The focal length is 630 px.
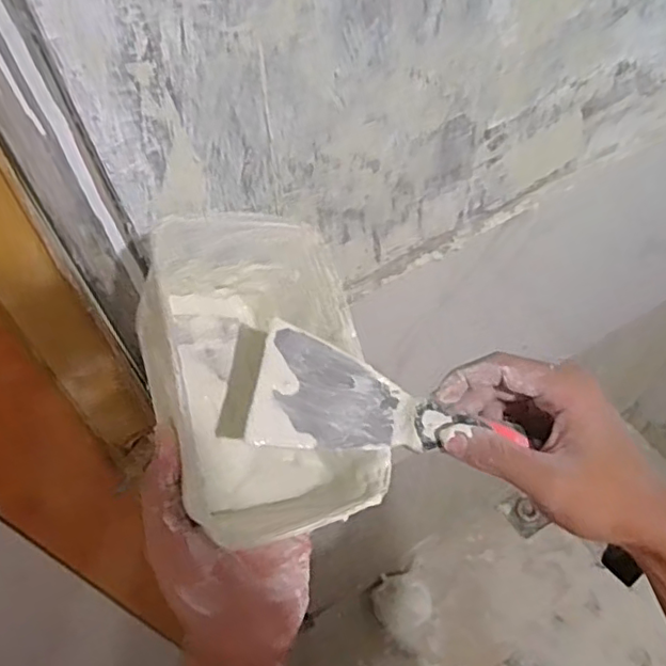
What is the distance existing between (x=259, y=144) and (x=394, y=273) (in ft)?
0.728

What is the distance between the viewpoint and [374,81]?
0.411m

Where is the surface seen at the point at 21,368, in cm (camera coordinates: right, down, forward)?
(-20.3, 2.3, 41.5)

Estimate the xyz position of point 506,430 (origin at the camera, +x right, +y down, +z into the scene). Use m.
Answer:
(0.102, 0.058, 0.374)

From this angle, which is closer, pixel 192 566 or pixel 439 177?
pixel 192 566

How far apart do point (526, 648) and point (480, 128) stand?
1.291m

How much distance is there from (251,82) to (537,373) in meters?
0.232

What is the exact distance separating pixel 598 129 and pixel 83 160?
1.552 ft

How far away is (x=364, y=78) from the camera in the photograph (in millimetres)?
404

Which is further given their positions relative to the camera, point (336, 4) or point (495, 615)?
point (495, 615)

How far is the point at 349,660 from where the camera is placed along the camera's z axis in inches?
55.02

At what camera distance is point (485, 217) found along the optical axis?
0.604 metres

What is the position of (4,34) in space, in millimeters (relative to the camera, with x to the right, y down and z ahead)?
(-151, -137, 292)

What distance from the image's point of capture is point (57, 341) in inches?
16.04

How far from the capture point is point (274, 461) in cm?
38.4

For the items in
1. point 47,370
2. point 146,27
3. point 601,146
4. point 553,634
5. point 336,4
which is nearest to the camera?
point 146,27

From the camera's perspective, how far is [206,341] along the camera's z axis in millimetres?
400

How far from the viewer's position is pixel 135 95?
334mm

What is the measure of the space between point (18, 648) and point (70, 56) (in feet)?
4.673

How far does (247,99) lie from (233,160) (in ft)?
0.133

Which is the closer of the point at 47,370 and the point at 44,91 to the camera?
the point at 44,91

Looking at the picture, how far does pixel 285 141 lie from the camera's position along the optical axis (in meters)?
0.409

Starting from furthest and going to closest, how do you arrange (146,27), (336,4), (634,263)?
1. (634,263)
2. (336,4)
3. (146,27)
